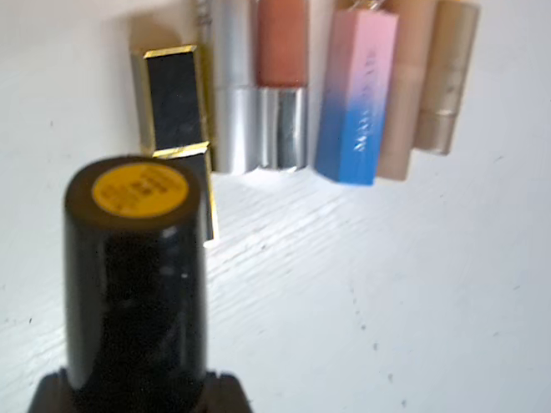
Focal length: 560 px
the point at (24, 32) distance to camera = 193 millimeters
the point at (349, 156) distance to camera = 248 millimeters
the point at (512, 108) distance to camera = 304 millimeters
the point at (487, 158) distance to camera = 305 millimeters
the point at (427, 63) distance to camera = 257 millimeters
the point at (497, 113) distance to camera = 301 millimeters
